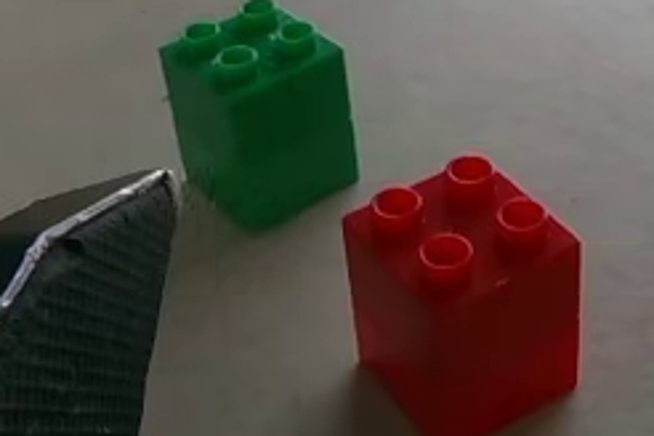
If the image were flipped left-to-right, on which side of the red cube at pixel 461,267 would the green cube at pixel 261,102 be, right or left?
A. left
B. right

B. right

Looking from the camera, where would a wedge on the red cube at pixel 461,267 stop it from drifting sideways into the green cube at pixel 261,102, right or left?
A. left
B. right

A. left

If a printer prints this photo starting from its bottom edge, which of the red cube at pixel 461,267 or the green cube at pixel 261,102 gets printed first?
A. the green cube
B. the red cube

B. the red cube

